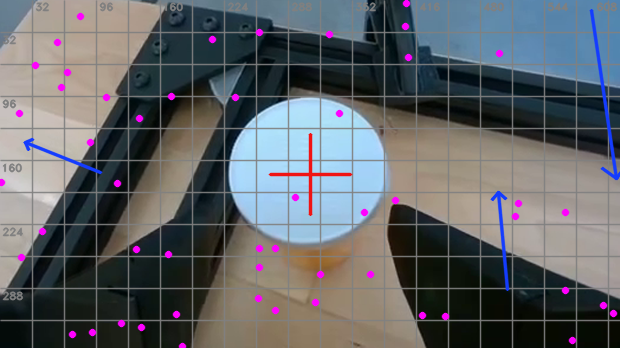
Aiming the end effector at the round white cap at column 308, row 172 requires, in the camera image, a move up.
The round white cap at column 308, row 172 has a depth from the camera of 110 millimeters.
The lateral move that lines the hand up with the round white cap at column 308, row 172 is 2 millimeters right.
